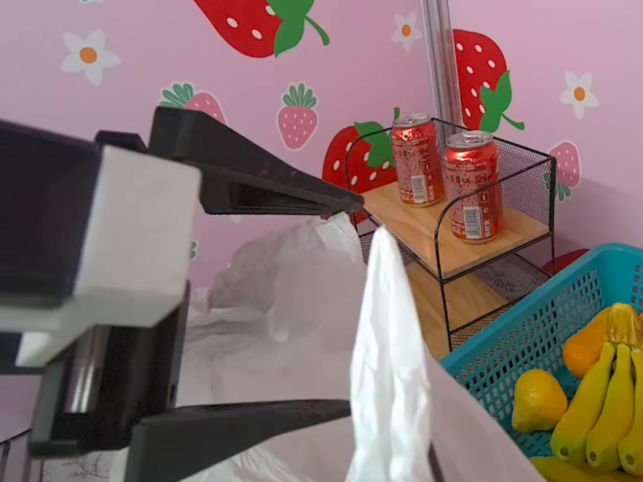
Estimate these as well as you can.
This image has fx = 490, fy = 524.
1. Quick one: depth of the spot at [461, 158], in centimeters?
Approx. 52.2 centimeters
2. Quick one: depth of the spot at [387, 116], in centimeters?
Approx. 84.2 centimeters
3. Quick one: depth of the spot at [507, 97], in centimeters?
Approx. 73.5 centimeters
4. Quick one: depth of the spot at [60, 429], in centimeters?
Approx. 16.7 centimeters
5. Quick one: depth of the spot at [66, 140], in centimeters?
Approx. 10.4 centimeters
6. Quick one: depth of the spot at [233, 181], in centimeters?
Approx. 19.9 centimeters
